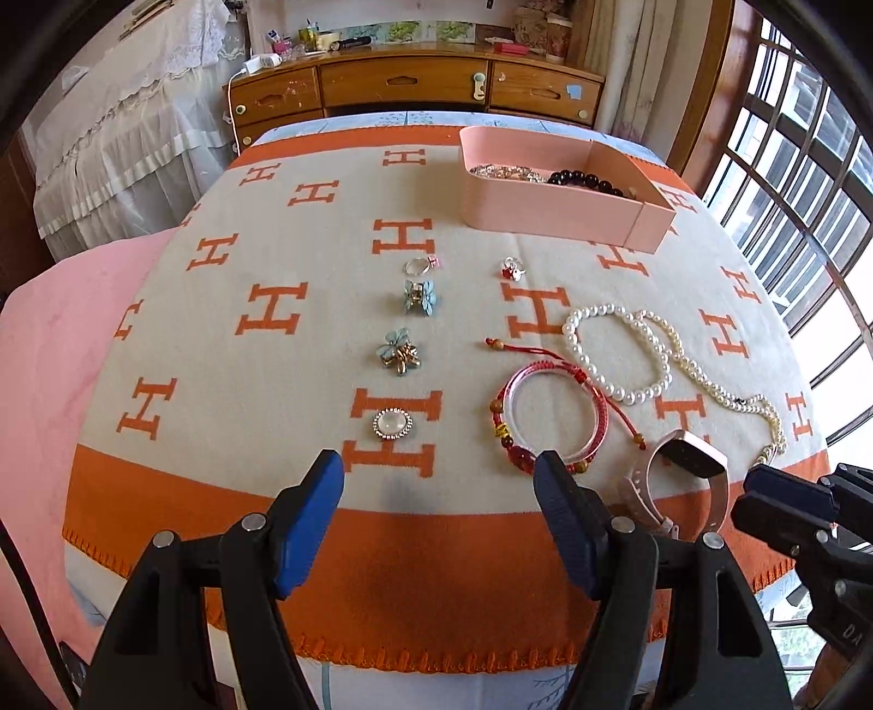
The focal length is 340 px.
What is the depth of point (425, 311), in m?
0.195
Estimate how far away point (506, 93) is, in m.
0.706
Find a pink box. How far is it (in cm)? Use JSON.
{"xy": [562, 211], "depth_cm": 21.8}
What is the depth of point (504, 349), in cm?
18.6
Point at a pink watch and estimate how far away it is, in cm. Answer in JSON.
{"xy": [682, 470], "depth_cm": 14.7}
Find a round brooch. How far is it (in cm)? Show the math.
Position in the image: (392, 425)
Endpoints: (372, 422), (413, 425)
Span in the image = sqrt((413 - 372)^2 + (425 - 422)^2) = 41 px
True span: about 2.0 cm
Depth = focal length * true span / span in the image = 340 * 2.0 / 41 = 16.6 cm
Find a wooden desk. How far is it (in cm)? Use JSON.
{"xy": [415, 82], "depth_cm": 69.7}
